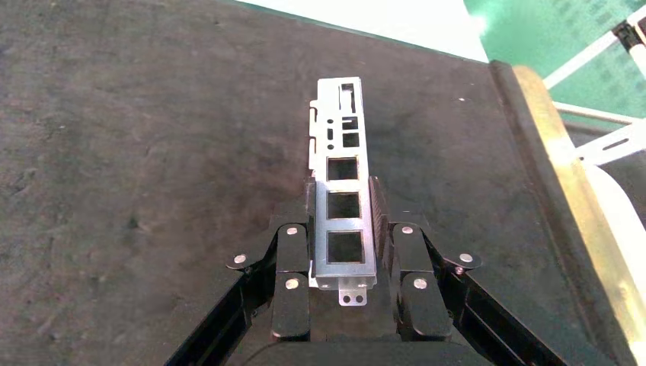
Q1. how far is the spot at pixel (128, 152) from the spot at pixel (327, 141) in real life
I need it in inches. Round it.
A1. It comes to 4 in.

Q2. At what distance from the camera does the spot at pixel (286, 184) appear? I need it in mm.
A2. 187 mm or so.

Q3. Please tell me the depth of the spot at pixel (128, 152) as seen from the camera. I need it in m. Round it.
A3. About 0.16 m.

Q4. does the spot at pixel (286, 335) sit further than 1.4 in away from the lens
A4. yes

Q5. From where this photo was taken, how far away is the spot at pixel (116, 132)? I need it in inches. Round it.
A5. Approximately 6 in.

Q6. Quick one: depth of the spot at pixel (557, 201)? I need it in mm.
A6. It's about 263 mm away.

